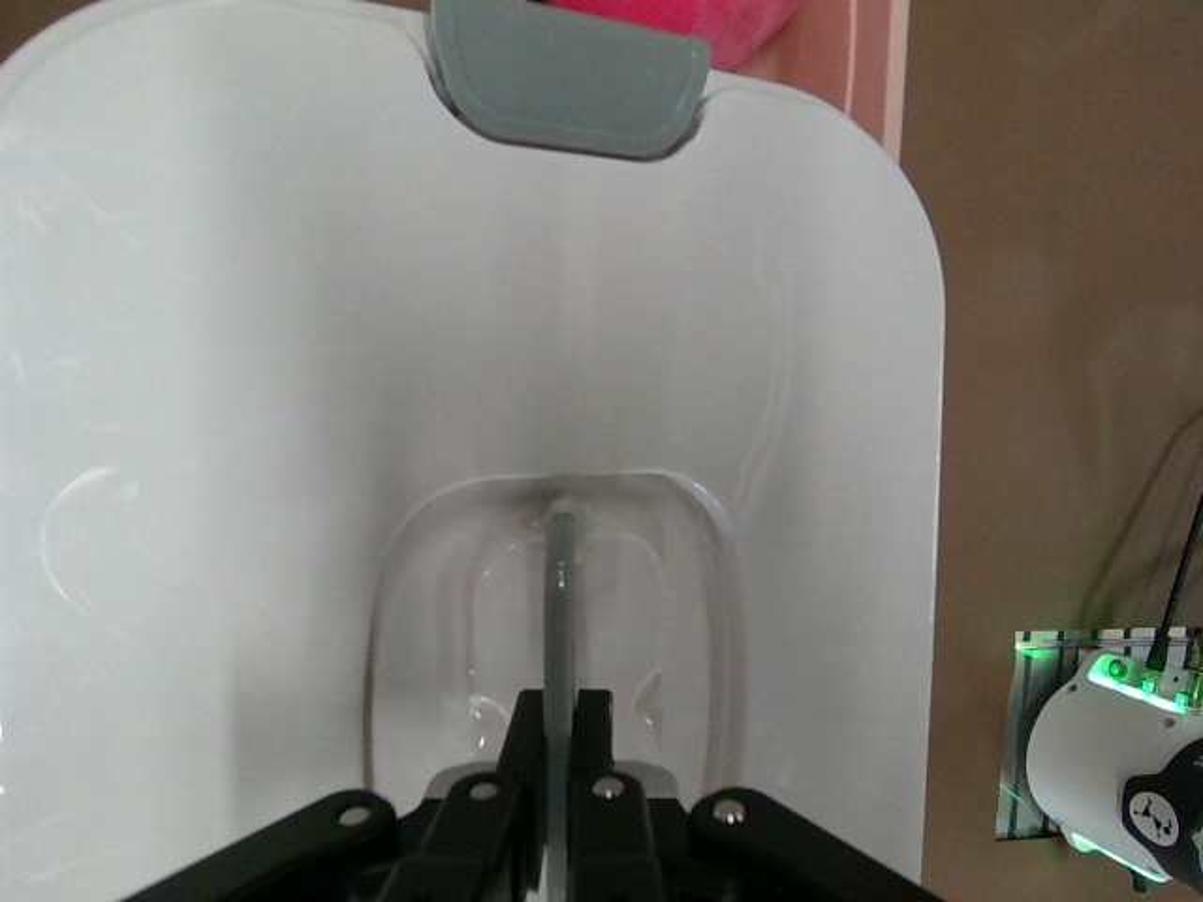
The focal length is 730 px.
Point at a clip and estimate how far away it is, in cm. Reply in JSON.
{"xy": [570, 79], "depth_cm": 17.2}
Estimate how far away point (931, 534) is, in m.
0.20
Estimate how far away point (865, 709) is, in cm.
20.6
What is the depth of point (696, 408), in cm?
19.5
